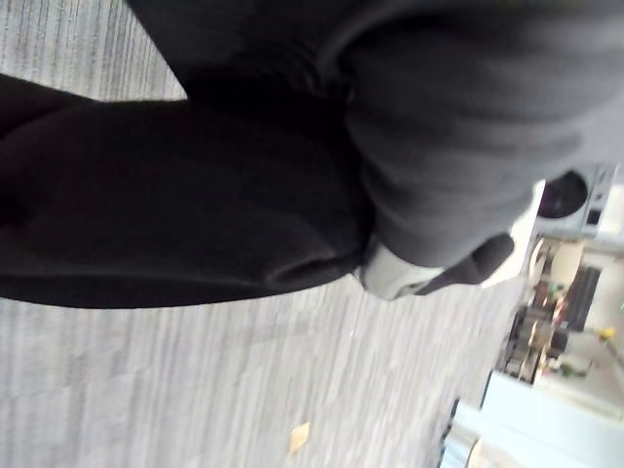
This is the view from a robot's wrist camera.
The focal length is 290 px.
- What's the camera's distance to the spot at pixel (167,448)? Answer in inches. Reply in plain English.
- I'd estimate 32.7 in.
- Checking: how far is the spot at pixel (65,252) from my camera right now? Answer in inches. Reply in plain English.
- Depth: 3.7 in.
- Find the distance between the spot at pixel (178,444) and the camera. Answer in inches. Reply in plain English.
- Roughly 33.5 in.
- What's the depth to the spot at pixel (408,226)? Answer in inches. Reply in plain English.
- Roughly 2.7 in.
